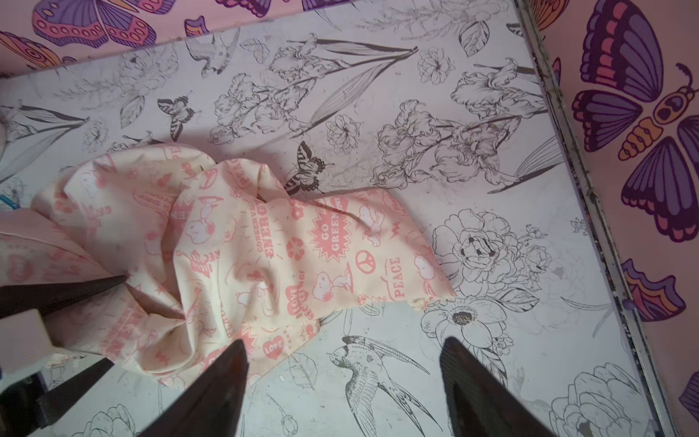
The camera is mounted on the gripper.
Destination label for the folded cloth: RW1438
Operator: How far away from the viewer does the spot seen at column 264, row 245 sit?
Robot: about 11.5 inches
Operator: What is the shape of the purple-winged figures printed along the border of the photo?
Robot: They are shaped like butterflies.
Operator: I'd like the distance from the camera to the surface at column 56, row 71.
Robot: about 19.9 inches
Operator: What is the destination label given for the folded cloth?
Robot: The destination label for the folded cloth is RW1438.
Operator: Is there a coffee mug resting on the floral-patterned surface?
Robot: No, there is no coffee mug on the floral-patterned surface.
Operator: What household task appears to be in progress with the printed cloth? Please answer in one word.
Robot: Folding
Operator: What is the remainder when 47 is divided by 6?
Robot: The remainder is 5.
